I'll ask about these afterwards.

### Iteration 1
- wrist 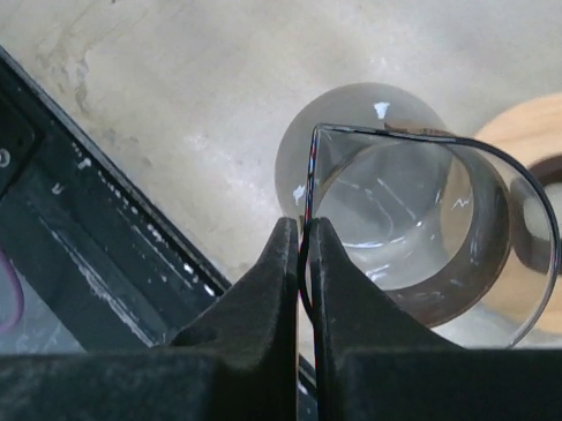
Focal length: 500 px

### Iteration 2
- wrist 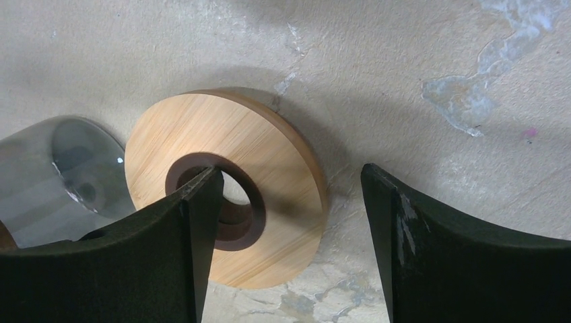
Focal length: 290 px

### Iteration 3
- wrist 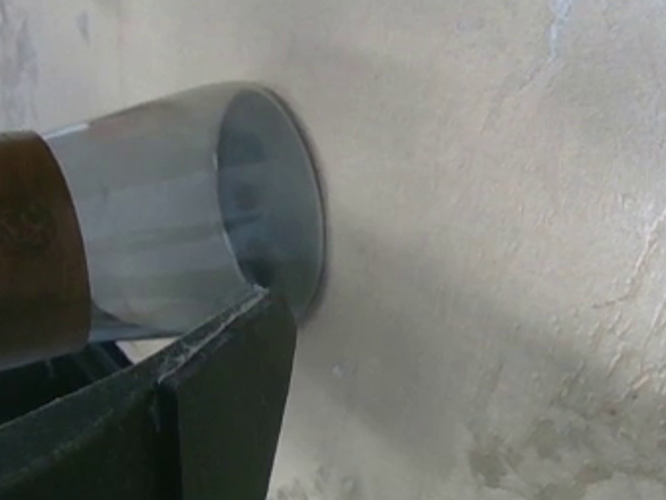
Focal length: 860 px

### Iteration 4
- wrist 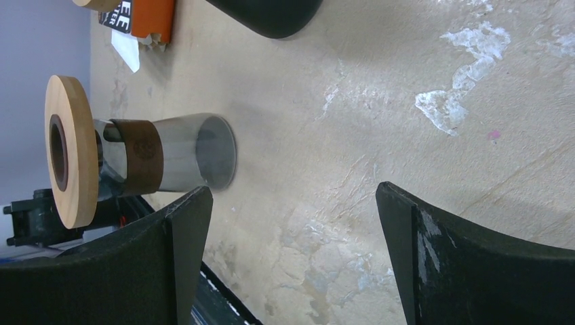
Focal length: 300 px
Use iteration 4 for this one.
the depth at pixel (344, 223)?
From the look of it, pixel (344, 223) is 22.3 centimetres from the camera.
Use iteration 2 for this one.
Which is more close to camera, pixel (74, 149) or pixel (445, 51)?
Looking at pixel (74, 149) and pixel (445, 51), what sits nearer the lens is pixel (445, 51).
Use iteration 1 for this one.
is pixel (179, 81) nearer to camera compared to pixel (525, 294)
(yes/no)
No.
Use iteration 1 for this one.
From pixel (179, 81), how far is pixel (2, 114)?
Measured point to point, pixel (179, 81) and pixel (2, 114) are 14.6 centimetres apart.
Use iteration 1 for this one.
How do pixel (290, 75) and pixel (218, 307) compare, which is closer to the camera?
Of pixel (290, 75) and pixel (218, 307), the one in front from the camera's view is pixel (218, 307).
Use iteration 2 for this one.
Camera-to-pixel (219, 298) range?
The distance from the camera to pixel (219, 298) is 23.1 centimetres.
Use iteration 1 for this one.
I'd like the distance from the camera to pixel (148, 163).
From the lens, pixel (148, 163) is about 35.0 centimetres away.
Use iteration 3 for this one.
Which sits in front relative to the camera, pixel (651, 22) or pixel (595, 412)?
From the camera's viewpoint, the closer of pixel (651, 22) and pixel (595, 412) is pixel (651, 22).
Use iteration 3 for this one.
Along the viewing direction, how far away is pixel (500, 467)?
The camera sees pixel (500, 467) at a depth of 23.9 centimetres.
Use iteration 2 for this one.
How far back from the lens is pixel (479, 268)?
The camera is separated from pixel (479, 268) by 5.5 centimetres.
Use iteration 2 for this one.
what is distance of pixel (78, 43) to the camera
The z-distance from the camera to pixel (78, 43) is 17.7 centimetres.
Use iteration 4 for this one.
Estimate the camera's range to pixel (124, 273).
Pixel (124, 273) sits 7.3 centimetres from the camera.
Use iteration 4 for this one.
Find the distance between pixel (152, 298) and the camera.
Looking through the camera, pixel (152, 298) is about 8.7 centimetres away.
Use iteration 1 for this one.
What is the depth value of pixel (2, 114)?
The camera is separated from pixel (2, 114) by 38.0 centimetres.
